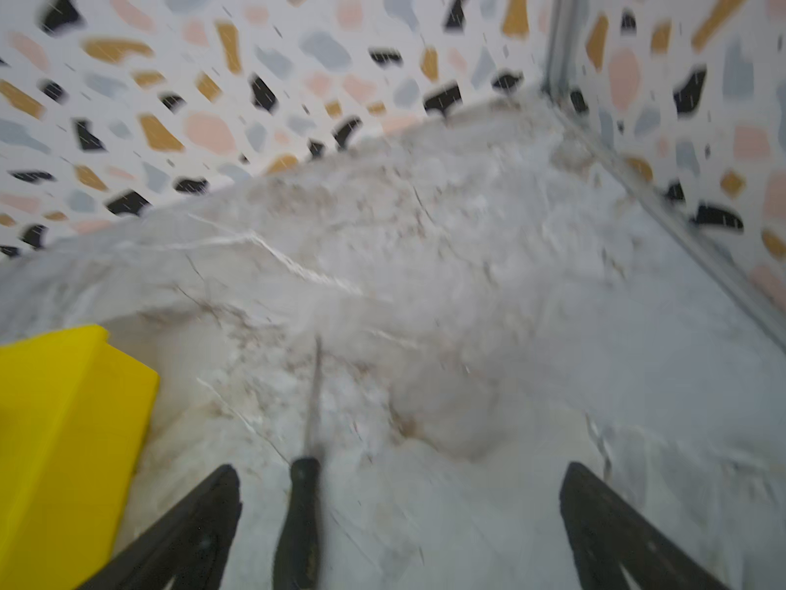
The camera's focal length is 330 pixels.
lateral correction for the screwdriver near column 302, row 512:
Left.
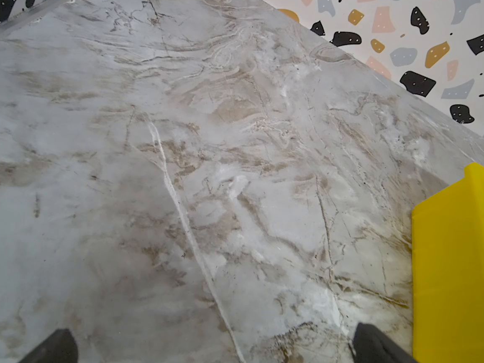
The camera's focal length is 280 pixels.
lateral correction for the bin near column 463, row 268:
Right.
